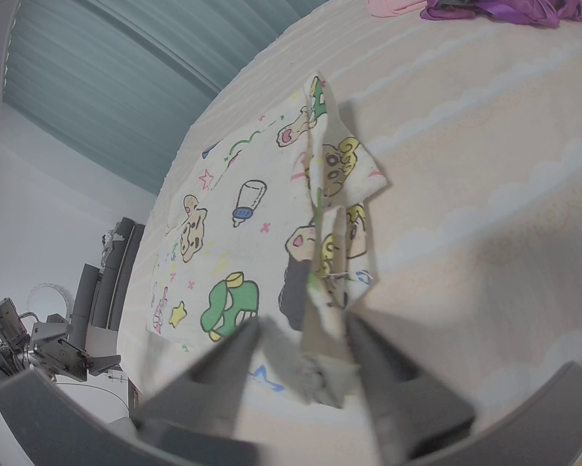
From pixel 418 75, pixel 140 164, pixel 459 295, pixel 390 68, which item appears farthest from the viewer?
pixel 140 164

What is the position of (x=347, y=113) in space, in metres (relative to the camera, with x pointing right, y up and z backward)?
(0.053, 0.111, -0.158)

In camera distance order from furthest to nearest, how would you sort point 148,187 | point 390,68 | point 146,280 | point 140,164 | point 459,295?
1. point 148,187
2. point 140,164
3. point 146,280
4. point 390,68
5. point 459,295

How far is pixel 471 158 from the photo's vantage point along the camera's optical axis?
7.9 centimetres

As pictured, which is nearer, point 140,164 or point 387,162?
point 387,162

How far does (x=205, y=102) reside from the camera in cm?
127.7

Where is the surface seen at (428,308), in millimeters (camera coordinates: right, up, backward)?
(62, -36, -75)

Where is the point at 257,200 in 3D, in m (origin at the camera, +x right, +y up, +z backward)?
(-0.026, 0.025, -0.148)

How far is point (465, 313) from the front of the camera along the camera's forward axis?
0.063m

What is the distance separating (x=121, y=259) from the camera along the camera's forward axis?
5.310 ft

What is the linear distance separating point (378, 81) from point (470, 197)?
0.483 feet

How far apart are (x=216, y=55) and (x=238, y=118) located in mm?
1205

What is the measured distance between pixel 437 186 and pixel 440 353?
85 mm

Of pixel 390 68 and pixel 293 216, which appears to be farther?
pixel 390 68

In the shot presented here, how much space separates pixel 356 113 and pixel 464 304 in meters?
0.166

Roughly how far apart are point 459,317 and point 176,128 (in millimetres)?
1986

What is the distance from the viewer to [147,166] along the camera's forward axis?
1711 mm

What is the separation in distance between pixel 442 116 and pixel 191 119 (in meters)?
1.824

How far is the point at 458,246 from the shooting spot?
0.074 m

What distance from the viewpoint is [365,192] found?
0.111 m

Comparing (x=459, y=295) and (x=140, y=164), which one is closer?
(x=459, y=295)

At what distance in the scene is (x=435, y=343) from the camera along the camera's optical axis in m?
0.066

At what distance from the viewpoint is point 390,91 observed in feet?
0.435
